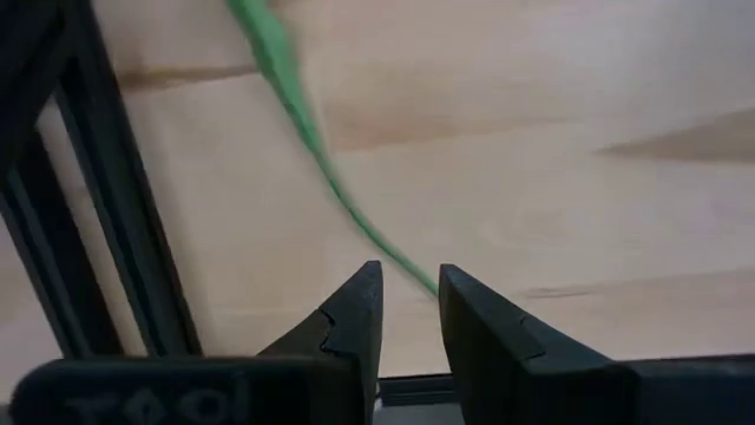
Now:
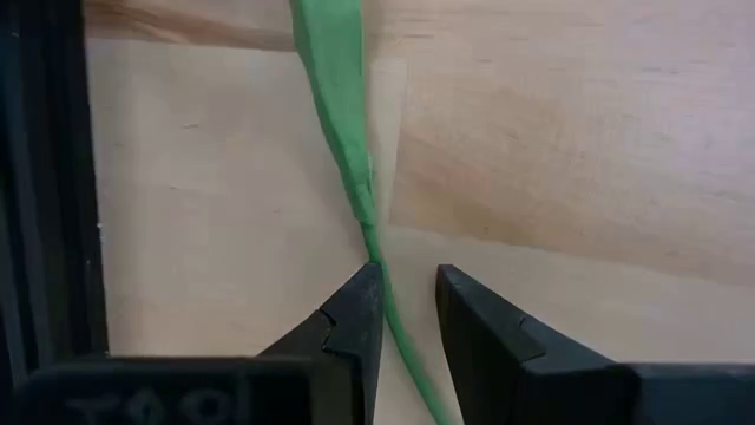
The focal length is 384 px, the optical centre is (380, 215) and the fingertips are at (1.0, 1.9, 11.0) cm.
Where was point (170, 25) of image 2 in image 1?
[173, 76]
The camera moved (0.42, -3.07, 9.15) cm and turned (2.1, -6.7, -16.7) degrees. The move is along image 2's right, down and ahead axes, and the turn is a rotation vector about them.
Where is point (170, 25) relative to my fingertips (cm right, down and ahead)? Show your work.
In image 1: (173, 76)
Lens distortion: small
With the camera's turn undone = (173, 76) rotated by (-2.1, 6.7, 16.7) degrees = (272, 54)
Parallax in x = 272 - 170 = 102 px
Pixels from centre = 272 - 380 = -108 px
Depth = (focal length * move right - pixels from centre * move ahead) / parallax = (384 * 0.42 - (-108) * 9.15) / 102 = (161.28 - (-988.2)) / 102 = 1149.48 / 102 = 11.3 cm
Right of the camera ~ -6.3 cm
Down from the camera ~ -5.7 cm
Offset = (right, down, depth) - fingertips = (-6.3, -5.7, 11.3) - (1.0, 1.9, 11.0) = (-7.3, -7.6, 0.3) cm
Between the fingers? no
